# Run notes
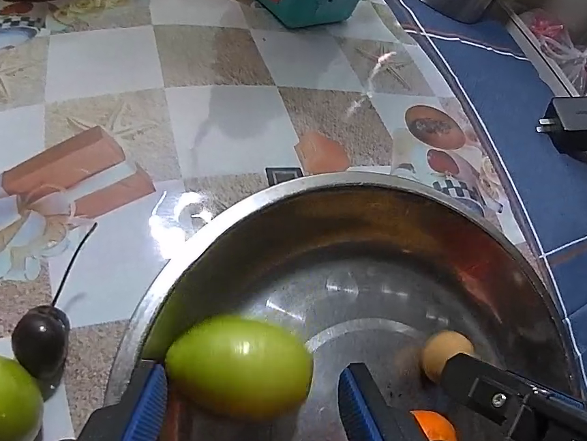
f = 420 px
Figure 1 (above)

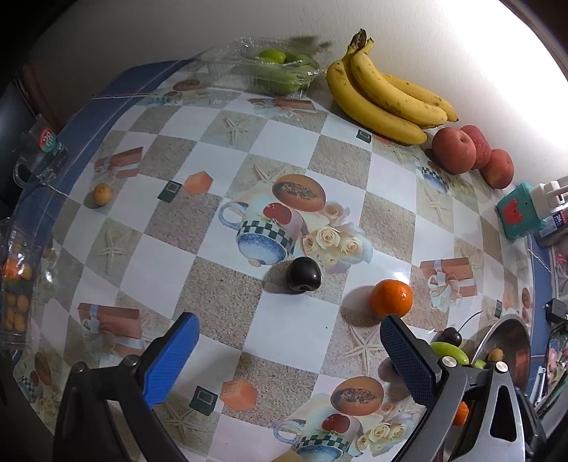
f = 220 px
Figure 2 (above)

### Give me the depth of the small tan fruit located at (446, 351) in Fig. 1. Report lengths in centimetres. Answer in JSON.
{"result_cm": 17.6}

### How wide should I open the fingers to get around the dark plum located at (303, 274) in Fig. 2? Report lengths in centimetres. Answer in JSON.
{"result_cm": 2.9}

